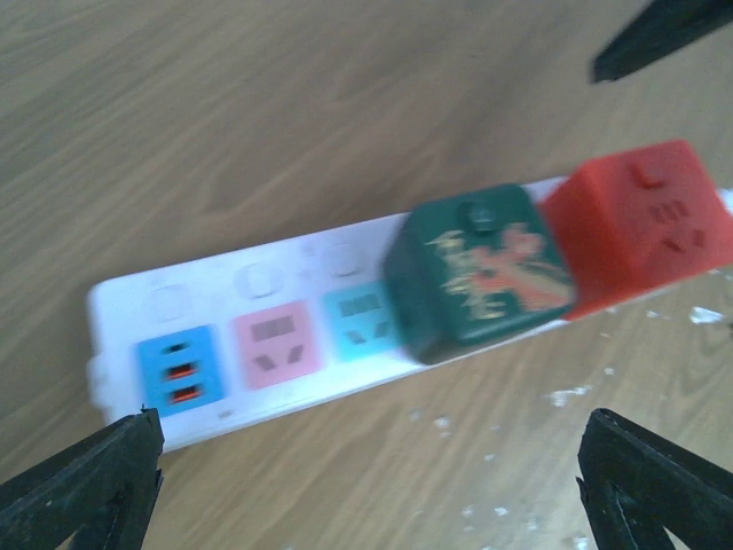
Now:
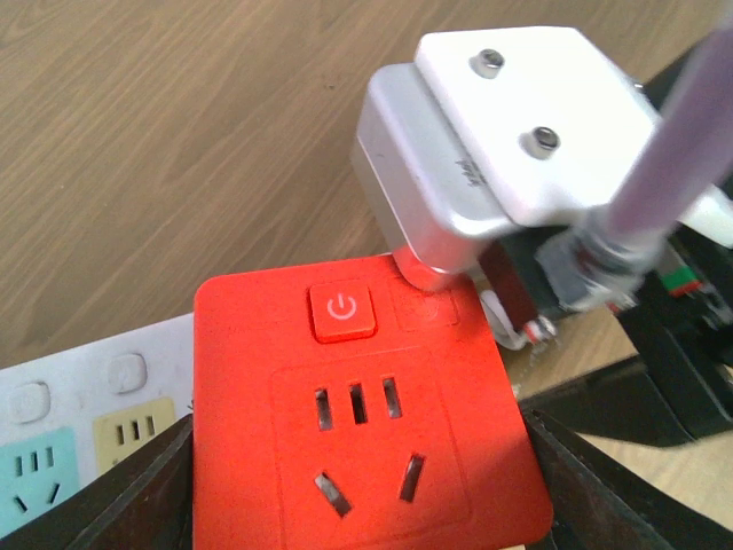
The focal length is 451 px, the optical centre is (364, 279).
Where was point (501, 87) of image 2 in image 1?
out of view
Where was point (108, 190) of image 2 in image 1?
[283, 96]
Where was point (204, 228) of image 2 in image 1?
[372, 143]
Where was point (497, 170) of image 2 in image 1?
out of view
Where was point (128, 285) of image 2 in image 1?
[306, 177]
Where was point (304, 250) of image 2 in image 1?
[456, 176]
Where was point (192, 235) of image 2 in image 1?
[362, 147]
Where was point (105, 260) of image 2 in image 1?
[283, 153]
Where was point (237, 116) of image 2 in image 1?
[397, 60]
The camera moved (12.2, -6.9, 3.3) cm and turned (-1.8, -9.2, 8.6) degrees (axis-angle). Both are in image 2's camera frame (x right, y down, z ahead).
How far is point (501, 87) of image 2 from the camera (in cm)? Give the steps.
Same point in image 1: out of view, so can't triangulate
Depth by eye ≈ 8.2 cm
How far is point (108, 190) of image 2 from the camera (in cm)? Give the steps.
Same point in image 1: (283, 96)
Lens distortion: small
Corrected for the turn = (283, 96) rotated by (1.8, 9.2, -8.6) degrees = (328, 92)
Shift in x = 328 − 108 = 220 px
Pixels from centre = 328 − 364 = -36 px
Depth = (focal length × move right − pixels from centre × move ahead) ÷ shift = (451 × 12.2 − (-36) × 3.3) ÷ 220 = (5502.2 − (-118.8)) ÷ 220 = 5621 ÷ 220 = 25.6 cm
